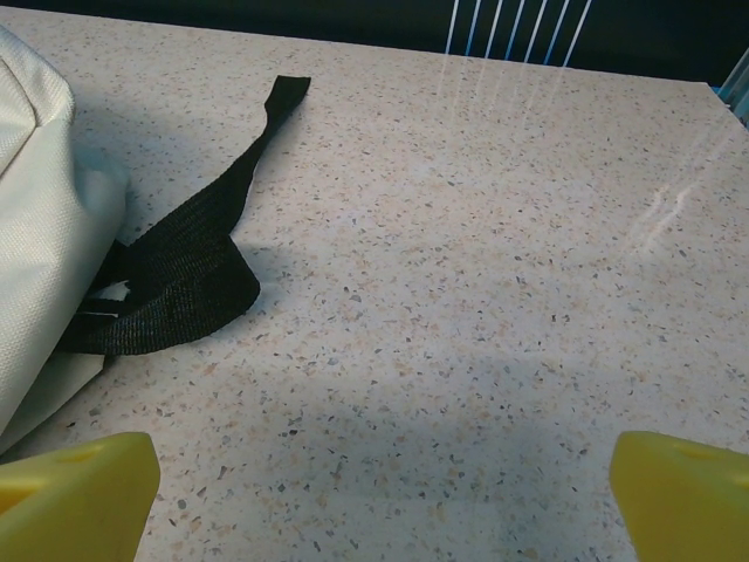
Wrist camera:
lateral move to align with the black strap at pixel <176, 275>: left: 3.1 inches
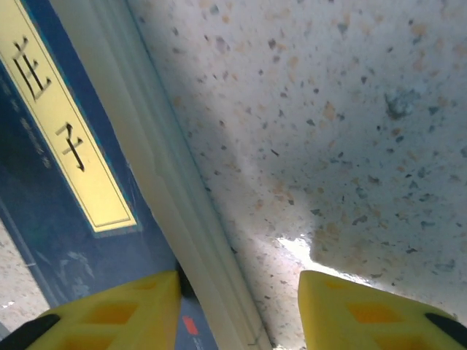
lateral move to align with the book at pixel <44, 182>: left: 3.8 inches
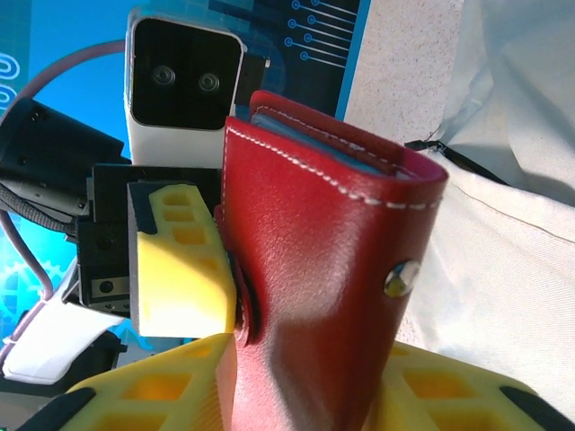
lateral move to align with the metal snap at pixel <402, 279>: right: 0.6 inches
